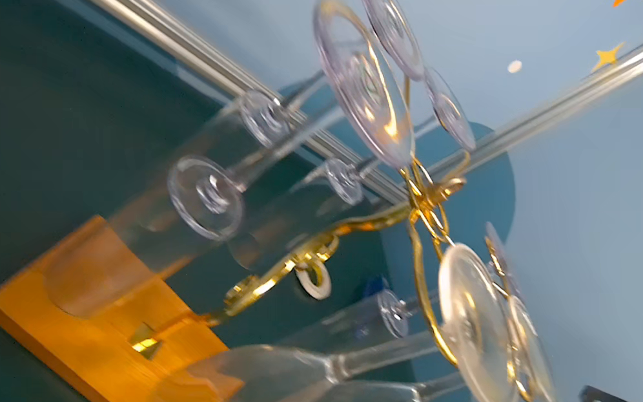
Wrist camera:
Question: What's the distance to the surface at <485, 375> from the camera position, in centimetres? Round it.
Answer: That's 17 centimeters.

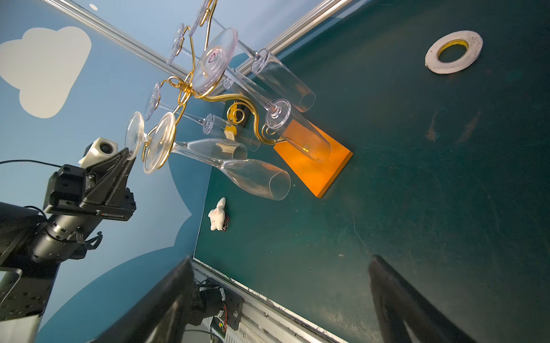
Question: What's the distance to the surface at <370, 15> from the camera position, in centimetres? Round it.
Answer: That's 49 centimeters.

